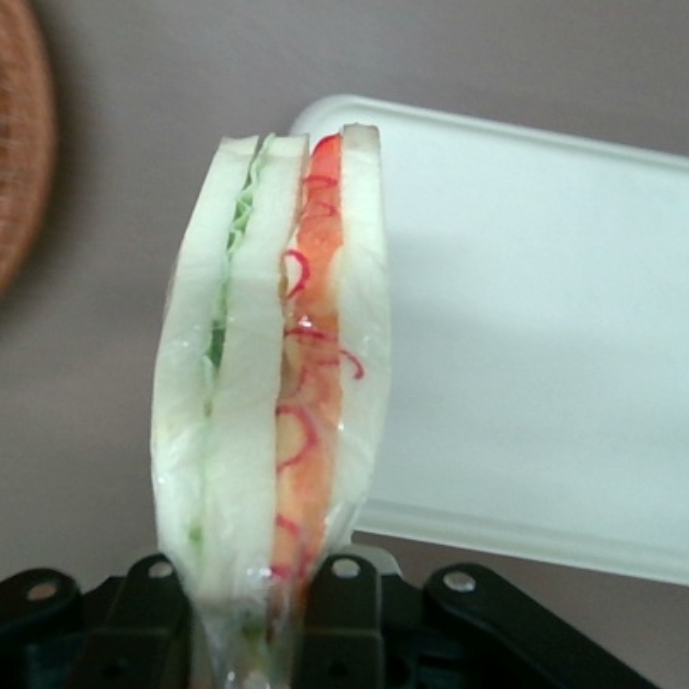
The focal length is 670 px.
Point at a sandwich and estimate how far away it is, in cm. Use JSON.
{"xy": [272, 399], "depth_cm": 12.5}
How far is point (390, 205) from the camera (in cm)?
39.8
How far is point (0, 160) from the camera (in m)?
0.383
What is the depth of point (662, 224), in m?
0.397
